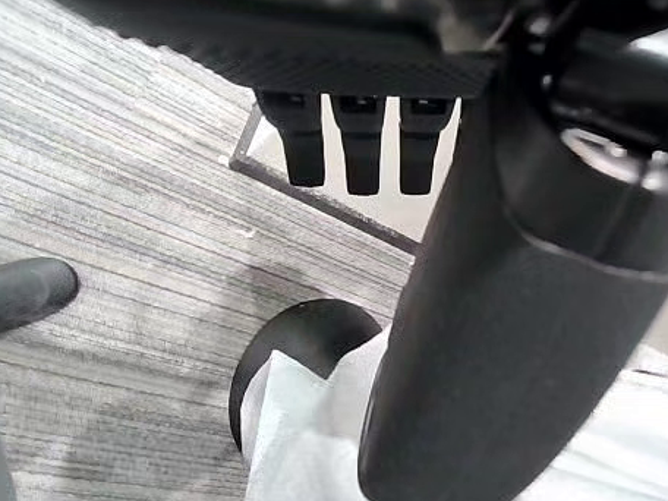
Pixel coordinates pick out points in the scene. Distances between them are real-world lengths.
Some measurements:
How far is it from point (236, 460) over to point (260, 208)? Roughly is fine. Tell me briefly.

About 36 cm, straight-line.

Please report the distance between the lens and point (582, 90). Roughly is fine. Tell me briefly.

About 5 cm.

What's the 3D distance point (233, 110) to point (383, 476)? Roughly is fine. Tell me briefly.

About 62 cm, straight-line.

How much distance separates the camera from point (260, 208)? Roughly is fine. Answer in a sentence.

It's about 68 cm away.

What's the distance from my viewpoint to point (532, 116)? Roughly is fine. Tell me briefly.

Depth: 6 cm.

